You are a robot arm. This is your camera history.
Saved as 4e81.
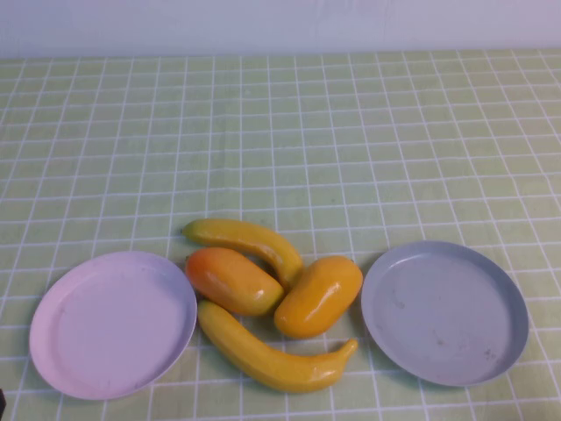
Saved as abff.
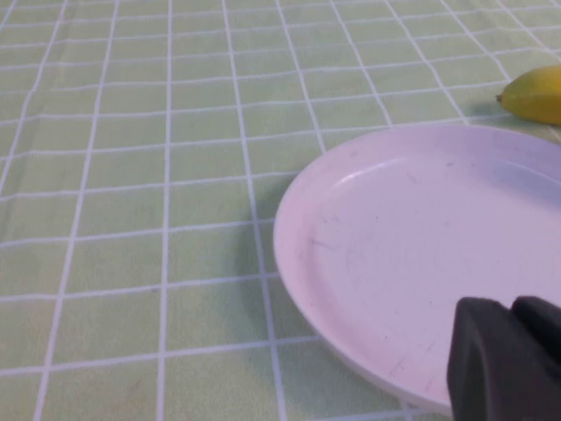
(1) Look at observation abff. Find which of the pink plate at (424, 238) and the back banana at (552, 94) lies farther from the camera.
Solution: The back banana.
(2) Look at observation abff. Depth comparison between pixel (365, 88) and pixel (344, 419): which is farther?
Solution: Pixel (365, 88).
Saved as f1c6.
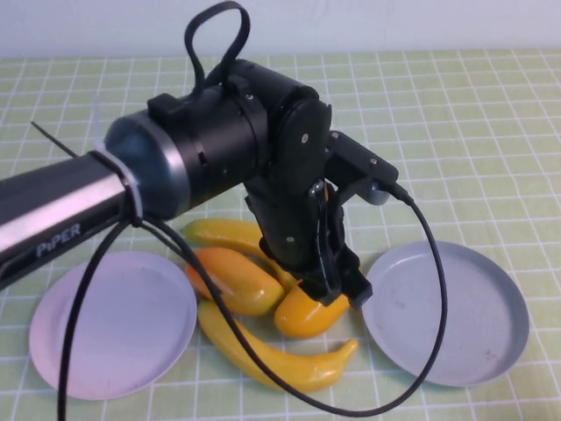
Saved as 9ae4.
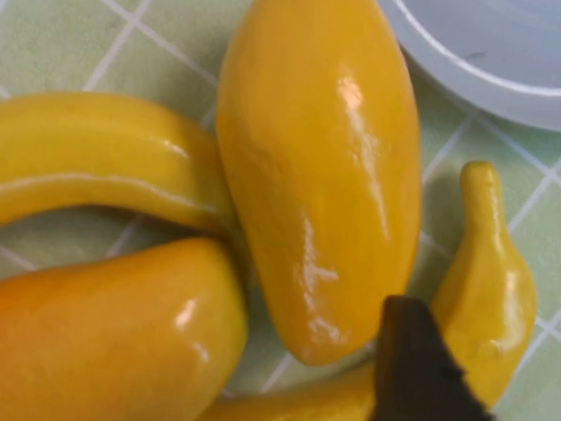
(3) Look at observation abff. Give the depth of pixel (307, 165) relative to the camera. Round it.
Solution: 35 centimeters.
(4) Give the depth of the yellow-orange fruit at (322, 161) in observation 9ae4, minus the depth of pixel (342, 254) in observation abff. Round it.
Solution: -14 centimeters.
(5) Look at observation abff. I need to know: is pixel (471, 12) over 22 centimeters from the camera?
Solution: Yes.
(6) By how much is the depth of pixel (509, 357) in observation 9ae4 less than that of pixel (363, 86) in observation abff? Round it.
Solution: 22 centimeters.
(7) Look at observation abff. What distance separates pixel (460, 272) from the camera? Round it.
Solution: 29 centimeters.
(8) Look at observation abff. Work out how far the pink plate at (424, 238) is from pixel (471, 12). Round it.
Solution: 29 centimeters.
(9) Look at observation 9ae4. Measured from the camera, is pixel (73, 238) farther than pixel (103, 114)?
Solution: Yes.
